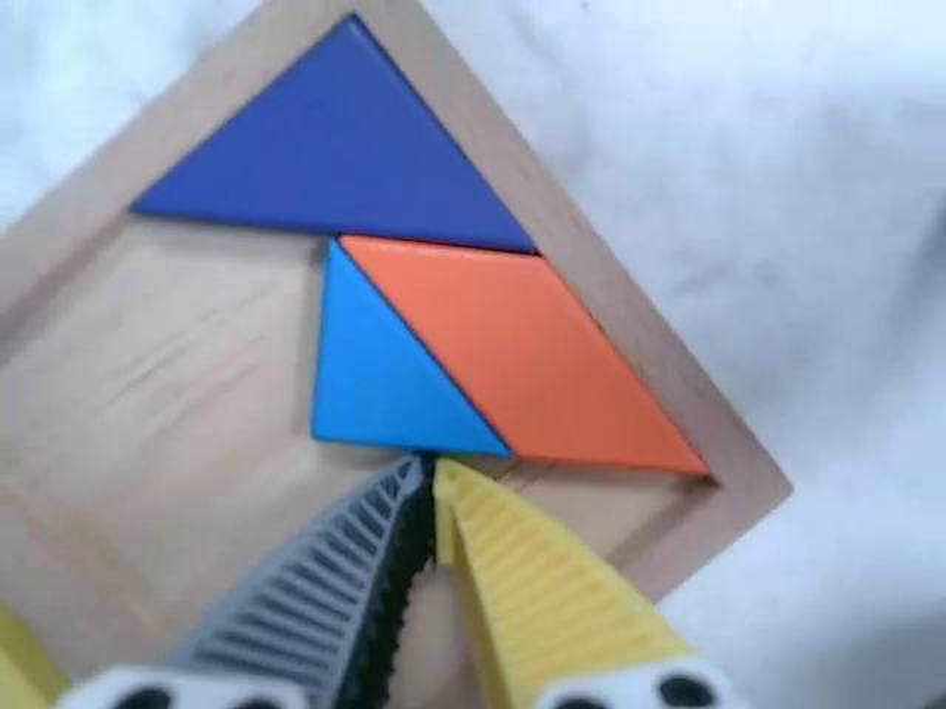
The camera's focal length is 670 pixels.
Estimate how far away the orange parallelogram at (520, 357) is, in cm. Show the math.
True size ≈ 2.5 cm
Edge pixels: (469, 400), (583, 306)
Apparent size = √((583 − 469)² + (400 − 306)²) = 148 px
Distance from the camera = focal length × true size / apparent size = 670 × 2.5 / 148 = 11.3 cm
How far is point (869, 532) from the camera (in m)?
0.129
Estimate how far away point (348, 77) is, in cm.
10.7
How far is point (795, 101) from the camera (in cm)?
12.0
